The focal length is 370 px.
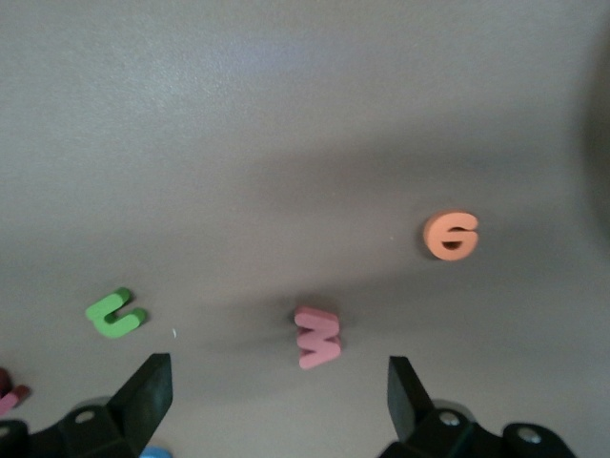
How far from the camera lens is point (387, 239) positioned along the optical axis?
0.643ft

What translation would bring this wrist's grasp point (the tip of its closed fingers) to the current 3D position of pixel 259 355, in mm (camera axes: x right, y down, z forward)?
(-17, 14, 53)

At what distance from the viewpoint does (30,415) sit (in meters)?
0.23

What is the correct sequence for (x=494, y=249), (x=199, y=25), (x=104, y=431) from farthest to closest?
1. (x=494, y=249)
2. (x=199, y=25)
3. (x=104, y=431)

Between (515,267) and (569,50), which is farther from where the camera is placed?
(515,267)

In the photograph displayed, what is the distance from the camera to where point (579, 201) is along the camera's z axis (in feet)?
0.62

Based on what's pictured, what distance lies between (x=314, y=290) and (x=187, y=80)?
0.12 meters

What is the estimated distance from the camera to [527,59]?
0.17 meters

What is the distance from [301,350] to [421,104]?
14.8 cm

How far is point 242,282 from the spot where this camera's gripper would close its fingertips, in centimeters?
5.6

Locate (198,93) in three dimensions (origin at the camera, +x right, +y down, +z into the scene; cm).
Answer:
(-5.2, -6.6, 17.6)

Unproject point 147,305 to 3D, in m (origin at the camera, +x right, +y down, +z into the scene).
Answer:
(-0.091, 0.043, 0.208)

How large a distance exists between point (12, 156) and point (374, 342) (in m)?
0.22

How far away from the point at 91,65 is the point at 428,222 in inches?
7.16

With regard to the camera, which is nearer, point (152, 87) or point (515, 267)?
point (152, 87)

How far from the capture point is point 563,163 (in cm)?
18.4

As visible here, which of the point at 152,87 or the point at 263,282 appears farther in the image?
the point at 263,282

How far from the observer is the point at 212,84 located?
0.17 meters

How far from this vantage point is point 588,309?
0.678 ft

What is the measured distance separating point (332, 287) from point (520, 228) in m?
0.10

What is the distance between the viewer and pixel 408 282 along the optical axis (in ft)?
0.67

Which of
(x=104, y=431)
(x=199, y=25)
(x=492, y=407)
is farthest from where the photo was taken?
(x=492, y=407)

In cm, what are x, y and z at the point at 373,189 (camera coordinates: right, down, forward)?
(3.4, -2.1, 18.9)

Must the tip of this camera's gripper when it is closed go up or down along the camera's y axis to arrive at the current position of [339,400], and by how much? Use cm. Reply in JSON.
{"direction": "down", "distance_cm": 4.4}

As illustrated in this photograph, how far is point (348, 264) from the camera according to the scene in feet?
0.66

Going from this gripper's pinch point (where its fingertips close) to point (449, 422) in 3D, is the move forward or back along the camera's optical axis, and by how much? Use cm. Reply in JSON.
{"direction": "back", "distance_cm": 6.2}

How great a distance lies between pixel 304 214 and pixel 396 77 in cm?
7.9
